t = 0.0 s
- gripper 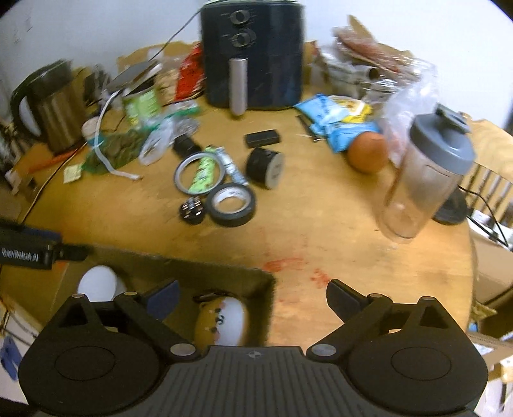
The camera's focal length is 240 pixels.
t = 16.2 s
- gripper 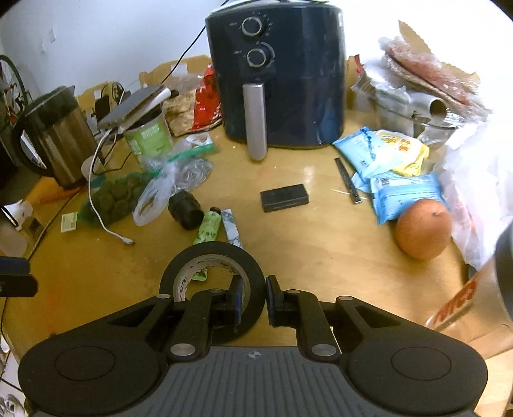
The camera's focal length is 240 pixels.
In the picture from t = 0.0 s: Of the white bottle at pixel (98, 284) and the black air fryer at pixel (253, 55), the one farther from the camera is the black air fryer.
